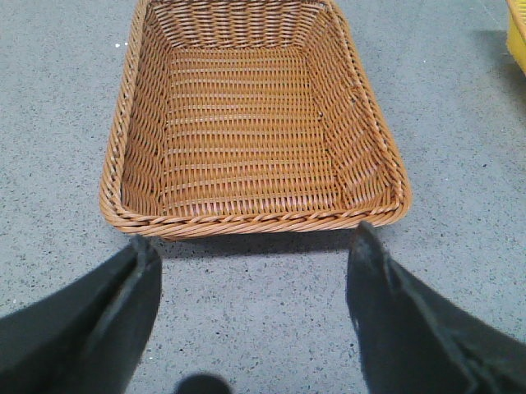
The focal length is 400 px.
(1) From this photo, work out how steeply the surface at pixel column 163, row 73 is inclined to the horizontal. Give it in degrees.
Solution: 62°.
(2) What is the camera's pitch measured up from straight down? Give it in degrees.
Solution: 37°.
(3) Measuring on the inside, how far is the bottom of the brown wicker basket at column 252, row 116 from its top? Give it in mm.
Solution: 55 millimetres.
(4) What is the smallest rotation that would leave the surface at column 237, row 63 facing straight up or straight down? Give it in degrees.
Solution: 1°.
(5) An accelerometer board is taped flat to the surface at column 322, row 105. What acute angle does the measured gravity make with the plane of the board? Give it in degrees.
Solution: 30°.
